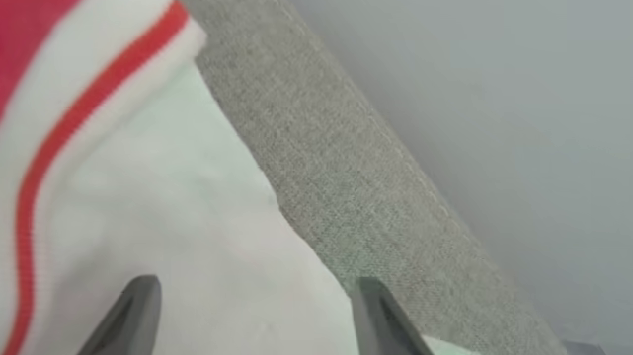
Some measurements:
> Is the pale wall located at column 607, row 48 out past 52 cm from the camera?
nope
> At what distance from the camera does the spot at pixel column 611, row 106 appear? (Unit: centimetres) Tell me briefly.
Roughly 26.5 cm.
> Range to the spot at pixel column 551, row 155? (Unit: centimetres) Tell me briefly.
Looks like 31.2 cm.
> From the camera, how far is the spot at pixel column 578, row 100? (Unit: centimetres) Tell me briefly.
Roughly 27.4 cm.
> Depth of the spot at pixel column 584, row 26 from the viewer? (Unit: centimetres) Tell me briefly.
I'd say 24.2 cm.
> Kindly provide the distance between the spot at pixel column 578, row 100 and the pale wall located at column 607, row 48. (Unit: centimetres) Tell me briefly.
Just about 3.6 cm.
